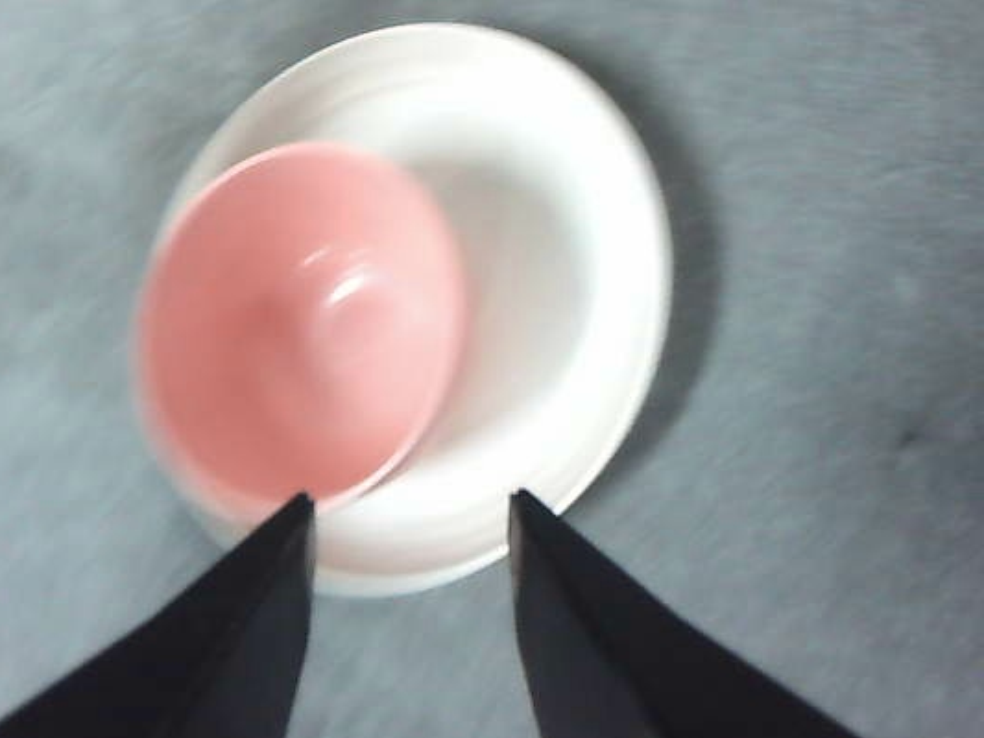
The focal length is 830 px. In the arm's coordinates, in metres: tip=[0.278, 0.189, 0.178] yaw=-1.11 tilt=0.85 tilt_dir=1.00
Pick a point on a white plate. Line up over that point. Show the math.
White plate: pixel (534, 165)
Where the gripper would land: (660, 565)
Gap right in the picture ≈ -0.028 m
Gap up in the picture ≈ 0.132 m
Picture right, in the arm's axes = (cos(yaw), sin(yaw)) = (cos(-1.11), sin(-1.11)) = (0.445, -0.896)
Picture up, in the arm's axes = (-sin(yaw), cos(yaw)) = (0.896, 0.445)
Move = gap right × picture right + gap up × picture up = -0.028 × (0.445, -0.896) + 0.132 × (0.896, 0.445) = (0.106, 0.084) m
New position = tip + move = (0.278, 0.189) + (0.106, 0.084) = (0.384, 0.273) m
Length of the move = √(0.106² + 0.084²) = 0.135 m
Already lined up (within 0.02 m)? 0.135 ≥ 0.02, so no
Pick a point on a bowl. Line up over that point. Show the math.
Bowl: pixel (305, 299)
Where the gripper would land: (660, 565)
Gap right in the picture ≈ -0.119 m
Gap up in the picture ≈ 0.096 m
Picture right, in the arm's axes = (cos(yaw), sin(yaw)) = (cos(-1.11), sin(-1.11)) = (0.445, -0.896)
Picture up, in the arm's axes = (-sin(yaw), cos(yaw)) = (0.896, 0.445)
Move = gap right × picture right + gap up × picture up = -0.119 × (0.445, -0.896) + 0.096 × (0.896, 0.445) = (0.033, 0.149) m
New position = tip + move = (0.278, 0.189) + (0.033, 0.149) = (0.311, 0.338) m
Length of the move = √(0.033² + 0.149²) = 0.153 m
Already lined up (within 0.02 m)? 0.153 ≥ 0.02, so no
